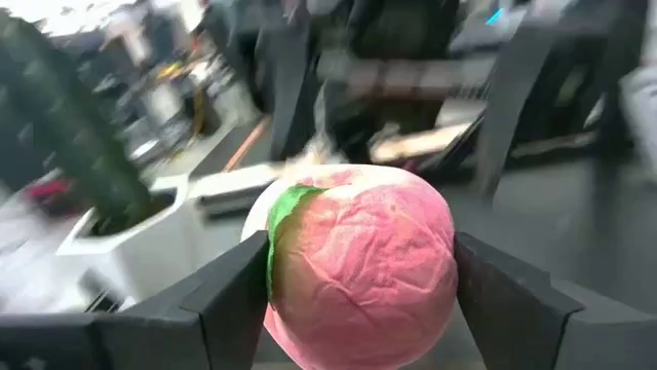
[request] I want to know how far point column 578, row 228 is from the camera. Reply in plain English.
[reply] The range from the camera to point column 578, row 228 is 36 centimetres.
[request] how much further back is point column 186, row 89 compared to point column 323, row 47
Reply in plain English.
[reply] The distance from the camera to point column 186, row 89 minus the distance to point column 323, row 47 comes out to 423 centimetres.
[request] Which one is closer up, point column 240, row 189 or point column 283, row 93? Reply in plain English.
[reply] Comparing point column 240, row 189 with point column 283, row 93, the nearer to the camera is point column 283, row 93.
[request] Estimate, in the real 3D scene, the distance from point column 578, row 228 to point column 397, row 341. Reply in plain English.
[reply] The vector from point column 578, row 228 to point column 397, row 341 has a length of 37 centimetres.
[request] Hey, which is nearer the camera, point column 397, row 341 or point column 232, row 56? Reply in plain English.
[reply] Weighing point column 397, row 341 against point column 232, row 56 for camera distance, the nearer is point column 397, row 341.
